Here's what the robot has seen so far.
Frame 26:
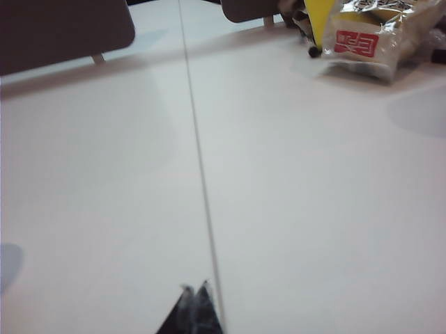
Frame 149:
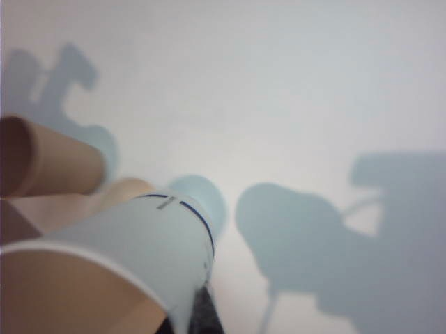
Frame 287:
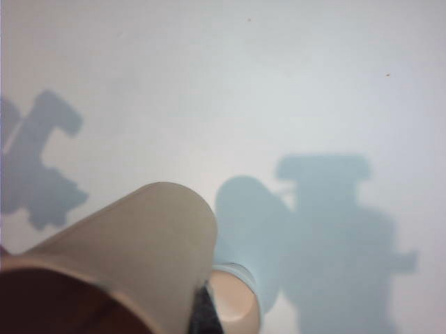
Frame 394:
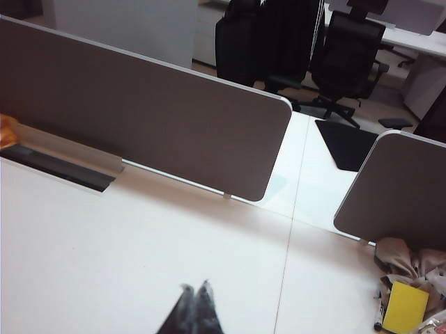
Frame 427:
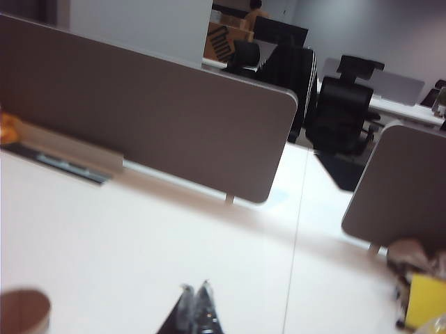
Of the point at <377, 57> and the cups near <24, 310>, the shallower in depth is the cups near <24, 310>.
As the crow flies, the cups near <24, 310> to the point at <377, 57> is 5416 mm.
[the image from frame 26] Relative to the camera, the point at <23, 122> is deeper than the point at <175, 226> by 251 mm.
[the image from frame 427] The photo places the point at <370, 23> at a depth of 4723 mm.
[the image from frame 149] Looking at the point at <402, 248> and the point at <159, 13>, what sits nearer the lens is the point at <402, 248>.
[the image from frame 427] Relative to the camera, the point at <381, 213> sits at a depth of 777 mm.
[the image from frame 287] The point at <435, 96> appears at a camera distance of 322 mm.
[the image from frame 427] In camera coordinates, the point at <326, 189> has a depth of 1125 mm.
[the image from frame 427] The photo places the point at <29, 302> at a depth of 379 mm.
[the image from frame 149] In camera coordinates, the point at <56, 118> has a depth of 384 mm.
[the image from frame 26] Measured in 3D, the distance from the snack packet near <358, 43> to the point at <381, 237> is 284 mm.
